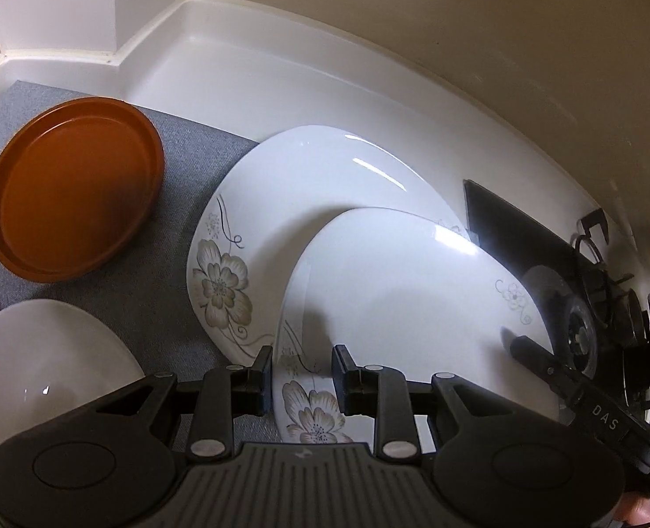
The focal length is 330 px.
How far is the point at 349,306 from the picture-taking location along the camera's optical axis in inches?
6.96

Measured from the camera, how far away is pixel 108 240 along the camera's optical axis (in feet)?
0.57

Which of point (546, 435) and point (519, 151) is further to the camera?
point (519, 151)

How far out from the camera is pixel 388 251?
19.6cm

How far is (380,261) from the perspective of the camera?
0.19 meters

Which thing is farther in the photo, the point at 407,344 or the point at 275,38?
the point at 275,38

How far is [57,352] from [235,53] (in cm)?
32.7

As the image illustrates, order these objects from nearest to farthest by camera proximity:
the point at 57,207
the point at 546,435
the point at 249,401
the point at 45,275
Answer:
the point at 546,435, the point at 249,401, the point at 45,275, the point at 57,207

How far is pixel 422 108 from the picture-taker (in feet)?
1.13

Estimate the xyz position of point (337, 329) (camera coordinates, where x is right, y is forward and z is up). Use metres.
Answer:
(0.007, 0.167, -0.034)

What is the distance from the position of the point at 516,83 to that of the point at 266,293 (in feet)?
1.19

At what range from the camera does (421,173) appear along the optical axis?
1.049 ft

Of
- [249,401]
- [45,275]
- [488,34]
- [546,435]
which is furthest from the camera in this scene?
[488,34]

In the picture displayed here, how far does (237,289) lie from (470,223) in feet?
0.82

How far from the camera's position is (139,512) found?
36 mm

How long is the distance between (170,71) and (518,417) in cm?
35.5

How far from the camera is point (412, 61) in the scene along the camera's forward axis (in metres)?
0.30

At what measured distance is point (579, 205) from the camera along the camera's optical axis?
0.43 meters

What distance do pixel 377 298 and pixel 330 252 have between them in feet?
0.13

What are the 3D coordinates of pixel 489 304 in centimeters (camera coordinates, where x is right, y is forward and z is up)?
(11.7, 21.0, -2.8)

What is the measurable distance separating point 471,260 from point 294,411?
6.22 inches

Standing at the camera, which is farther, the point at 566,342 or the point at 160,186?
the point at 566,342

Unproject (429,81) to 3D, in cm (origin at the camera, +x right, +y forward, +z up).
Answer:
(11.9, 31.3, 20.5)
